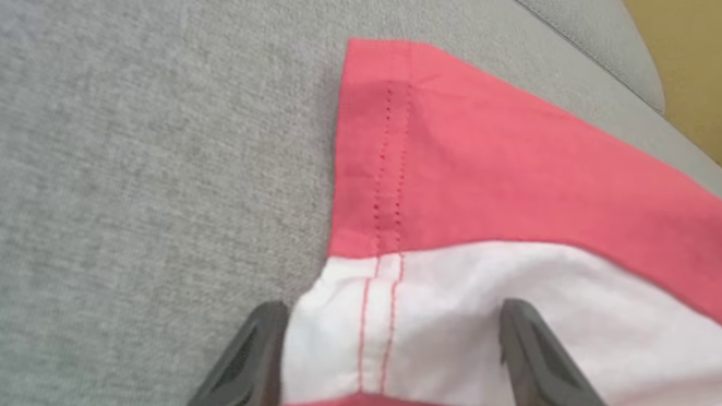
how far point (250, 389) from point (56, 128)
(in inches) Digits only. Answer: 2.4
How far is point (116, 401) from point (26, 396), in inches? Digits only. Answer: 0.5
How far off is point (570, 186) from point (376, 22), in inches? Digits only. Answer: 3.9
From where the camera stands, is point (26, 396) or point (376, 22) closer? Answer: point (26, 396)
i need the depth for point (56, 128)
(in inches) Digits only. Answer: 4.0
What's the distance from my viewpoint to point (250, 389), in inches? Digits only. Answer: 3.2
